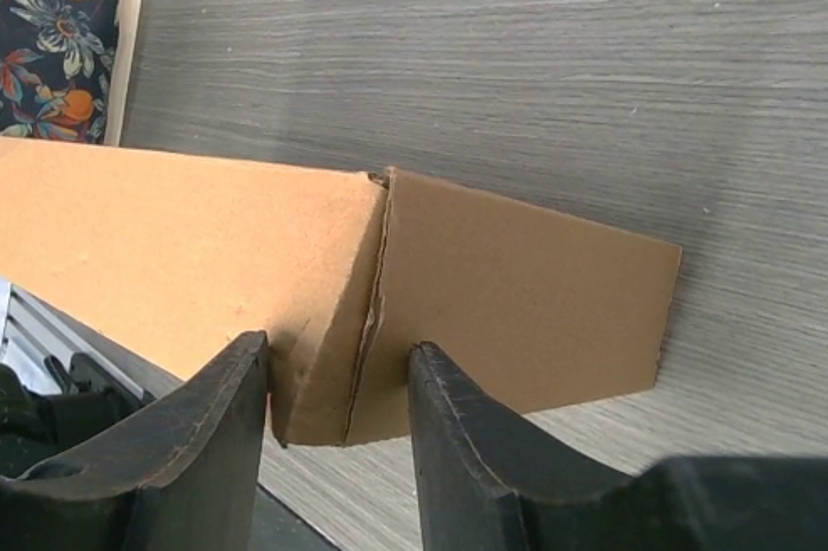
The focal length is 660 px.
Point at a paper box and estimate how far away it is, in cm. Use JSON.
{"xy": [172, 252], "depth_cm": 18.3}
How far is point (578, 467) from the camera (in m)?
0.076
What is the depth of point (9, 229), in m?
0.272
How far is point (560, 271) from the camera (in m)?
0.191
